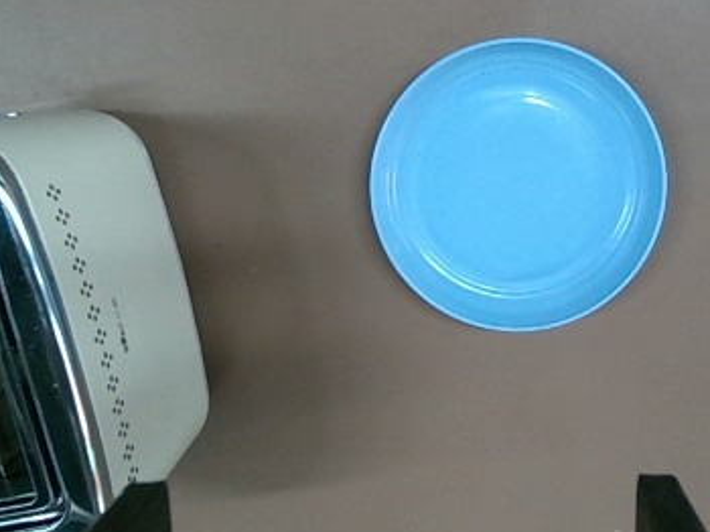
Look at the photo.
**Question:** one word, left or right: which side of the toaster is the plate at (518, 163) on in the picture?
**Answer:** right

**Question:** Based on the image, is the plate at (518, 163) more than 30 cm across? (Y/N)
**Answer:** N

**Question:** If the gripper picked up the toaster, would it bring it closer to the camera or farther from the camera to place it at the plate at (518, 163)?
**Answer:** farther

